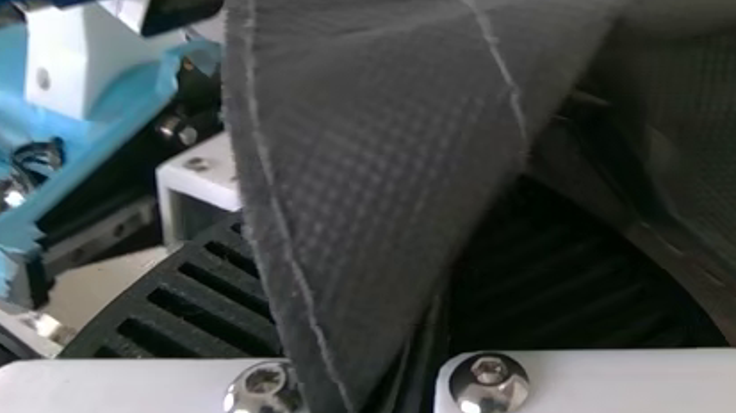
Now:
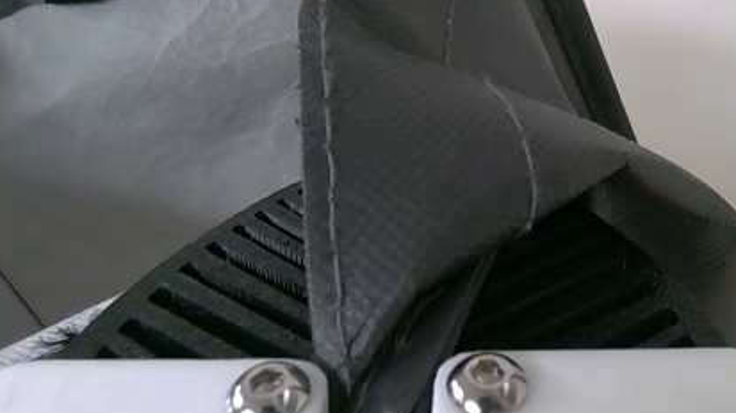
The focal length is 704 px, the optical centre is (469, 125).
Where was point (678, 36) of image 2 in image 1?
out of view
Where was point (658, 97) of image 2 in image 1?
out of view
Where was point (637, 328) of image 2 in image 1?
on the gripper
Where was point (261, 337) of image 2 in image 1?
on the gripper
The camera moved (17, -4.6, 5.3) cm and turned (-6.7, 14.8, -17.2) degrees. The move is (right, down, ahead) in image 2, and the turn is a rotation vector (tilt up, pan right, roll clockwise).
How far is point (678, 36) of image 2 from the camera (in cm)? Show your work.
Same point in image 1: out of view, so can't triangulate
Depth ≈ 42.5 cm
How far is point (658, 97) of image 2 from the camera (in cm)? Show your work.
Same point in image 1: out of view, so can't triangulate
Depth ≈ 47.6 cm
